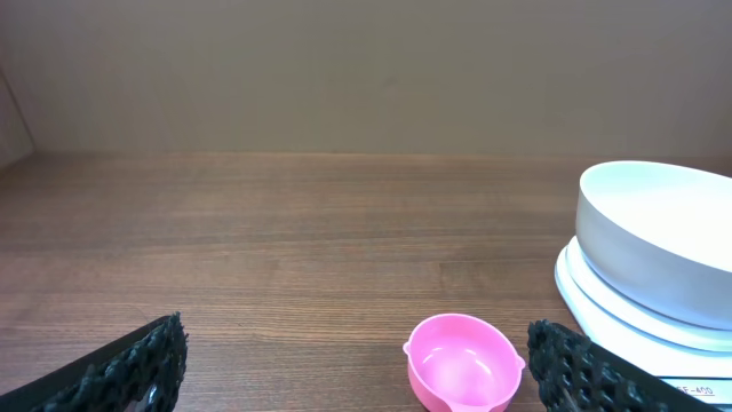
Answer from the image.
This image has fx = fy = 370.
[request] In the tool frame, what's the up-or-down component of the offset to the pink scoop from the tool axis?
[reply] down by 14.6 cm
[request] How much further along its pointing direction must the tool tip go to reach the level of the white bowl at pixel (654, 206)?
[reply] about 24.5 cm
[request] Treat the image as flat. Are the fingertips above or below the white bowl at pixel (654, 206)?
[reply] below
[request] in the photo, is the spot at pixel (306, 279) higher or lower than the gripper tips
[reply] higher
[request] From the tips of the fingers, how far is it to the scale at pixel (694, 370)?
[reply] about 28.7 cm
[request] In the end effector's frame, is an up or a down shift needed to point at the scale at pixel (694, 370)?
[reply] down
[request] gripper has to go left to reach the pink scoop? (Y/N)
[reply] N
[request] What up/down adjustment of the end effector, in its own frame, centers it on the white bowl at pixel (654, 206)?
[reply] down by 8.1 cm
